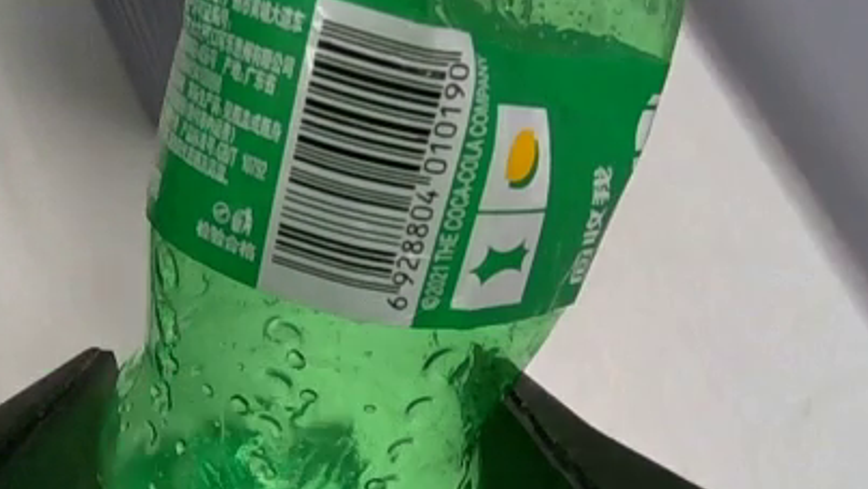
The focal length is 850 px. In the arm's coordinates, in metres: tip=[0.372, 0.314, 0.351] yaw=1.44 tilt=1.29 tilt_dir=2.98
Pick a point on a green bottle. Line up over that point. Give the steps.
Green bottle: at (434, 5)
Going straight down, the gripper lands at: (296, 371)
Offset right in the picture ≈ 0.010 m
Offset up in the picture ≈ 0.022 m
Picture right, in the arm's axes = (cos(yaw), sin(yaw)) = (cos(1.44), sin(1.44)) = (0.130, 0.991)
Picture up, in the arm's axes = (-sin(yaw), cos(yaw)) = (-0.991, 0.130)
Move = offset right × picture right + offset up × picture up = 0.010 × (0.130, 0.991) + 0.022 × (-0.991, 0.130) = (-0.021, 0.013) m
Target = tip + move = (0.372, 0.314) + (-0.021, 0.013) = (0.351, 0.327) m
Distance to move = √((-0.021)² + 0.013²) = 0.025 m
Already lined up (within 0.02 m)? 0.025 ≥ 0.02, so no
